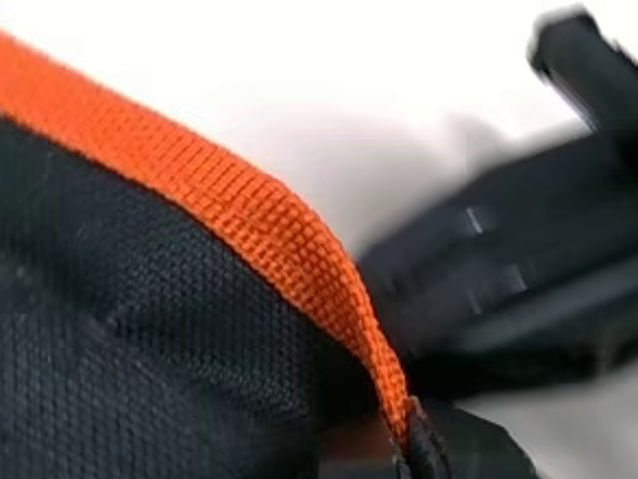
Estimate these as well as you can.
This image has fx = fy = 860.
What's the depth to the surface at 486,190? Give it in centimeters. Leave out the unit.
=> 11.4
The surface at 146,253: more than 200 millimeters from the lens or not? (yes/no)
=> No.
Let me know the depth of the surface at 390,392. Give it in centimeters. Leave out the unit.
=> 9.5
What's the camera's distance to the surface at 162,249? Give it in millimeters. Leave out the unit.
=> 101
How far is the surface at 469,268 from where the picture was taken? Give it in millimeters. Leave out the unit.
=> 104
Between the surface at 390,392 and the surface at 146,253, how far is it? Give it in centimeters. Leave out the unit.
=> 3.2
